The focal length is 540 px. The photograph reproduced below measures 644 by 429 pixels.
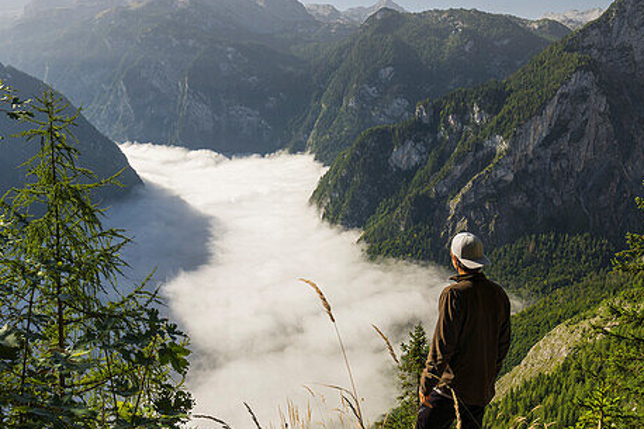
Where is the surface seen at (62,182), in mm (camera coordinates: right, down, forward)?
(-1766, -206, 3479)

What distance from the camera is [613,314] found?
1602cm

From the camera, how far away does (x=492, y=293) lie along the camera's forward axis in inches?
196

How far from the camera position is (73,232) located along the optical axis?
340cm

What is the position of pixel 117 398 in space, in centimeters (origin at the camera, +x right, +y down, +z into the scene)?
(-125, 111, 307)

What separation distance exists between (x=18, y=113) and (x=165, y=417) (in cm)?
293

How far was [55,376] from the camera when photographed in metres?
3.03

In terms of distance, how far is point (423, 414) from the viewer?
4.87 metres

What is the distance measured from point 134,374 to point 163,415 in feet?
1.02

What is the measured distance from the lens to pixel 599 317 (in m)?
17.9

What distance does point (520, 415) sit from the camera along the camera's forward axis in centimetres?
485

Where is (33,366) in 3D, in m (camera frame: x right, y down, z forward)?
(-1.84, 0.97, 3.20)

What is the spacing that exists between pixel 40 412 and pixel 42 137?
1847mm

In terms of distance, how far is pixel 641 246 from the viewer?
15.6 m

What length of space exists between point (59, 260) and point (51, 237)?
18cm

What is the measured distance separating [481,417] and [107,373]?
11.0 feet

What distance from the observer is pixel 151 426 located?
8.83 feet
